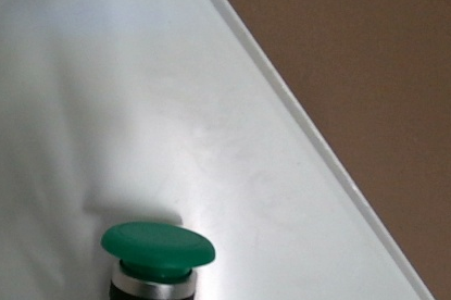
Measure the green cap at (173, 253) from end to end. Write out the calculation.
Physical span ≈ 3.8 cm
Opposite edges: (104, 247), (214, 257)
Apparent span = √((214 − 104)² + (257 − 247)²) = 110 px
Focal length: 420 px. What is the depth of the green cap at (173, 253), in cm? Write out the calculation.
Distance = focal length × physical span / apparent span = 420 × 3.8 / 110 = 14.5 cm
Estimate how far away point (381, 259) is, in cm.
19.3
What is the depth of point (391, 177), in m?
0.195
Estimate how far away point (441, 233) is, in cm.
20.6
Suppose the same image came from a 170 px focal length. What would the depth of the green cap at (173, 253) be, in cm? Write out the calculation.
Distance = focal length × physical span / apparent span = 170 × 3.8 / 110 = 5.9 cm
